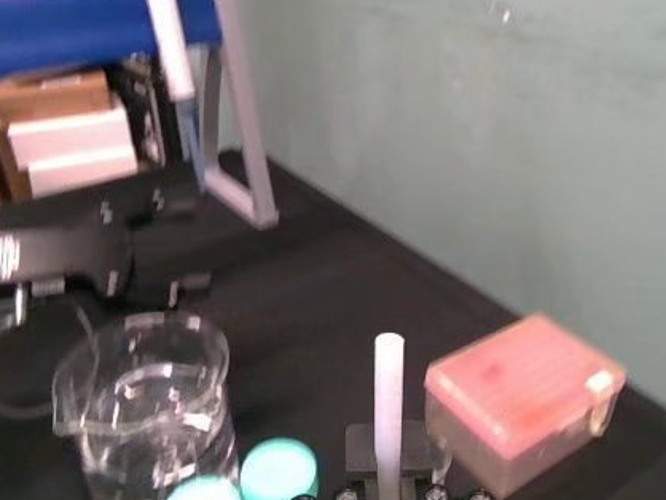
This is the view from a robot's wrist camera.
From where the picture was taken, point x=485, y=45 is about 33.9 in away.
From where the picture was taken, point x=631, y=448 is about 17.6 in away.
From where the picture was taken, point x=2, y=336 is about 22.7 in away.
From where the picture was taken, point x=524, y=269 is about 37.3 in away.
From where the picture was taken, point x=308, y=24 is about 47.6 in away.
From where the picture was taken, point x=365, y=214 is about 49.7 in away.
